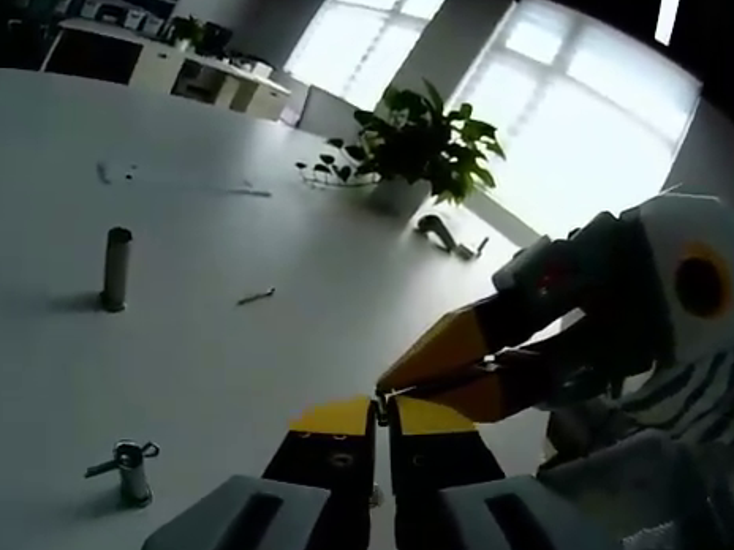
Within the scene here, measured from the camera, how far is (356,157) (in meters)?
0.759

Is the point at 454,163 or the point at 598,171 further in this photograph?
the point at 598,171

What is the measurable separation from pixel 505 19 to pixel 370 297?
2.930 metres

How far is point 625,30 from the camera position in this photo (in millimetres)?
1475

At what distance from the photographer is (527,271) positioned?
12.4 cm

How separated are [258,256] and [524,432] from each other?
39.7 cm

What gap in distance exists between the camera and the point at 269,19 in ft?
11.962

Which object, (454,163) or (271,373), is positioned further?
(454,163)

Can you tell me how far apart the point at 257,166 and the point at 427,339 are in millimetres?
613

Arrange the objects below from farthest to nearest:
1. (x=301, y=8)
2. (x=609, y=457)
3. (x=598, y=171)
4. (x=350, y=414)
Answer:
(x=301, y=8) > (x=598, y=171) > (x=609, y=457) > (x=350, y=414)

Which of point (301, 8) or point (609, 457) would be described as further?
point (301, 8)

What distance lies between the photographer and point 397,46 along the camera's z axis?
2.721 metres

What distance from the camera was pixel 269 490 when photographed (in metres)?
0.058

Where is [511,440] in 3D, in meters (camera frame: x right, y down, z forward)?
(0.167, 0.198, 0.337)

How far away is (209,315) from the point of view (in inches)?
10.61

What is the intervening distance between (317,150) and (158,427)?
1.023 meters

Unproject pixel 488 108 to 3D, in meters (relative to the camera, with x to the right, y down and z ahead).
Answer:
(0.953, -1.308, 2.301)

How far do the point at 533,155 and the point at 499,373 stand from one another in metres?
2.523

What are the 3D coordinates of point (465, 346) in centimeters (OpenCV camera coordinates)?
(3.7, 2.7, 12.1)

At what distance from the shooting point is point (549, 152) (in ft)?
6.845

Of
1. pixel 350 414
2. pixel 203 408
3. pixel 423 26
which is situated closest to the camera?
pixel 350 414

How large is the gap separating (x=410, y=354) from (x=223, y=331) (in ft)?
0.650

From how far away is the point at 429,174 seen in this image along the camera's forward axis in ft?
2.466
